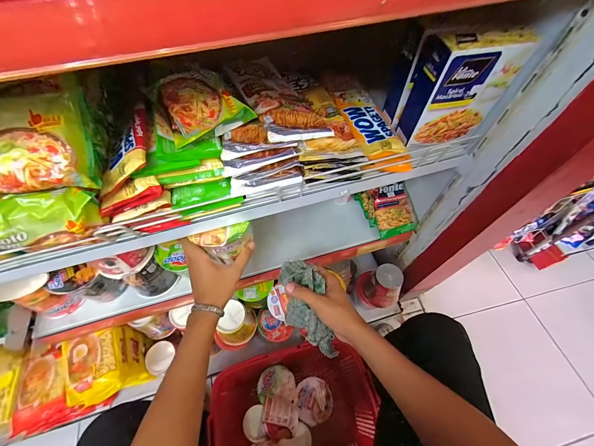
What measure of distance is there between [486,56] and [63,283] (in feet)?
2.43

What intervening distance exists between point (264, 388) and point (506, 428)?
1187mm

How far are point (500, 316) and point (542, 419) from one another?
1.402ft

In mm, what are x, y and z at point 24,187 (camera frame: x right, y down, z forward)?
(-295, -39, 277)

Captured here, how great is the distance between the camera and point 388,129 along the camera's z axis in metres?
0.42

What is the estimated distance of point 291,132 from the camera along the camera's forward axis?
33.8 centimetres

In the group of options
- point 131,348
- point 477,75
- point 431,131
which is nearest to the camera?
point 477,75

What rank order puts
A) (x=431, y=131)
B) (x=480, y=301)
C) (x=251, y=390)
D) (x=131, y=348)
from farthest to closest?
1. (x=480, y=301)
2. (x=251, y=390)
3. (x=131, y=348)
4. (x=431, y=131)

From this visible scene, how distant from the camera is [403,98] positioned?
0.40 metres

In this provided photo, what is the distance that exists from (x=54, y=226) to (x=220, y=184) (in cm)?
19.1

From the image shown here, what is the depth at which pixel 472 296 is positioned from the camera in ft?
3.65

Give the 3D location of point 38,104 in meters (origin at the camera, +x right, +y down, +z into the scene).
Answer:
(-0.268, -0.122, 0.265)

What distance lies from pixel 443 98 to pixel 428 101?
1.8 centimetres

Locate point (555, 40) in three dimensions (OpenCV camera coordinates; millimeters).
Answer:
(294, -207, 290)

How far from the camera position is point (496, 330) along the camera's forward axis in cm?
109.0

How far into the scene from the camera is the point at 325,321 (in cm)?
40.9

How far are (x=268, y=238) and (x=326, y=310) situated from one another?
294 millimetres

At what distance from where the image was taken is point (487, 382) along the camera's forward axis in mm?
1182

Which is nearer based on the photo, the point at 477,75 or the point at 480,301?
the point at 477,75

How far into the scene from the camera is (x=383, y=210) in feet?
2.08

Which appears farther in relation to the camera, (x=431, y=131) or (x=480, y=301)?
(x=480, y=301)

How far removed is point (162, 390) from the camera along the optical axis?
329 mm

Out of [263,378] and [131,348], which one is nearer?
[131,348]
